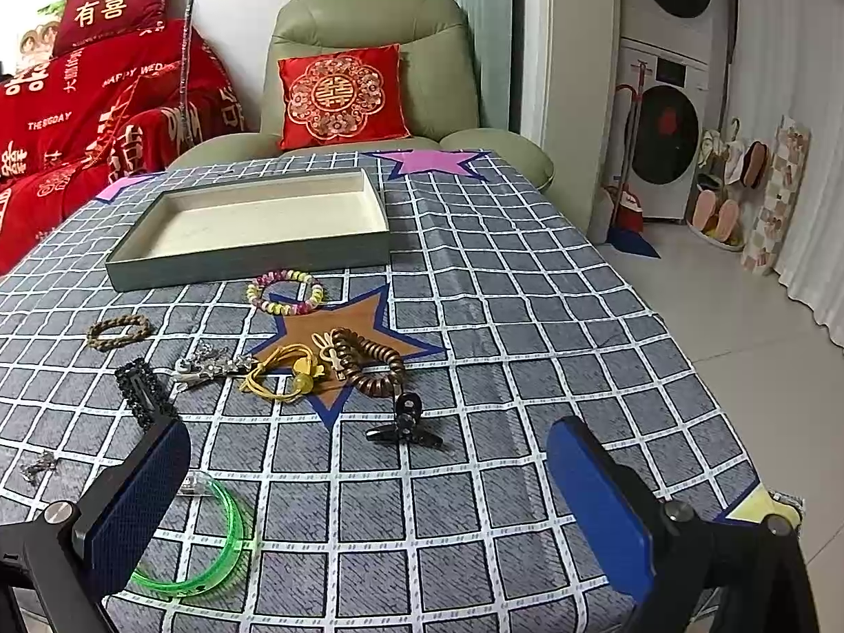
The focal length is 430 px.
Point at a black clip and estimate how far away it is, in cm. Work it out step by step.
Position in the image: (406, 428)
Edge pixels: (403, 441), (407, 392)
Apparent size = √((407 - 403)² + (441 - 392)²) = 49 px
True size ≈ 2.9 cm
Distance from the camera = focal length × true size / apparent size = 430 × 2.9 / 49 = 25.4 cm
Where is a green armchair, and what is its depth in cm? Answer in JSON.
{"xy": [361, 15], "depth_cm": 130.0}
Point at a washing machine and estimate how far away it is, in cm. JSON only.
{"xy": [671, 111], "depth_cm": 144.3}
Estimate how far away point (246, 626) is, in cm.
15.0
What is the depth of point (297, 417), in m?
0.261
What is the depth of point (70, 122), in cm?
148.5
